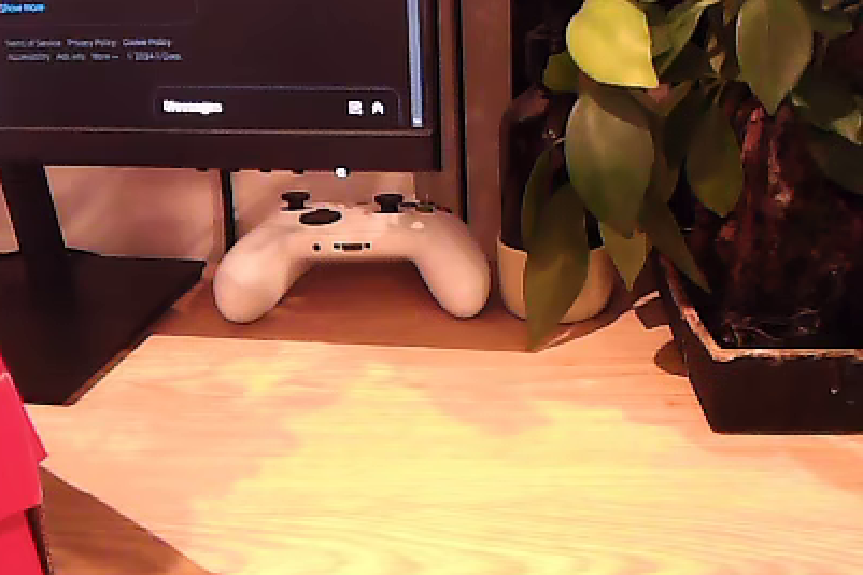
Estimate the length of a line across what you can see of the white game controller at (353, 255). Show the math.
Physical span ≈ 14.7 cm
Edges: (224, 258), (480, 253)
Span in the image = sqrt((480 - 224)^2 + (258 - 253)^2) = 256 px
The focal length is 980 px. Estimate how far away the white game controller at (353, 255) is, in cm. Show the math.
Depth = focal length * physical span / span in the image = 980 * 14.7 / 256 = 56.3 cm
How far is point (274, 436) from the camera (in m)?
0.45
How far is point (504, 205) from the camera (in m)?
0.54
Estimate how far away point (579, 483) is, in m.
0.41
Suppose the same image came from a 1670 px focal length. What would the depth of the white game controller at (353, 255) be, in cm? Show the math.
Depth = focal length * physical span / span in the image = 1670 * 14.7 / 256 = 95.9 cm
